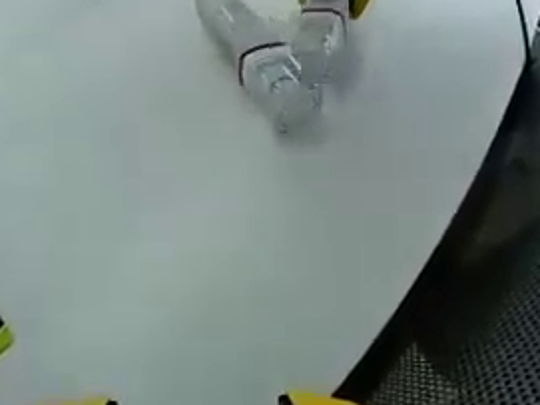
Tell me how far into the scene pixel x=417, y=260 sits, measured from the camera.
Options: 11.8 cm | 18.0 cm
18.0 cm

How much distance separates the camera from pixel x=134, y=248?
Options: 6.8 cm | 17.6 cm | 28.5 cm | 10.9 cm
17.6 cm

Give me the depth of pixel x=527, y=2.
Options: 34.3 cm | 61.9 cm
34.3 cm

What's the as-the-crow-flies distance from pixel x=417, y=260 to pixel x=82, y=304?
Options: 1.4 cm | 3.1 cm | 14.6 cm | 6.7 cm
14.6 cm

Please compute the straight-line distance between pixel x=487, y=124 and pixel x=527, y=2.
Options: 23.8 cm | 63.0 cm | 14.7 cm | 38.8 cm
23.8 cm

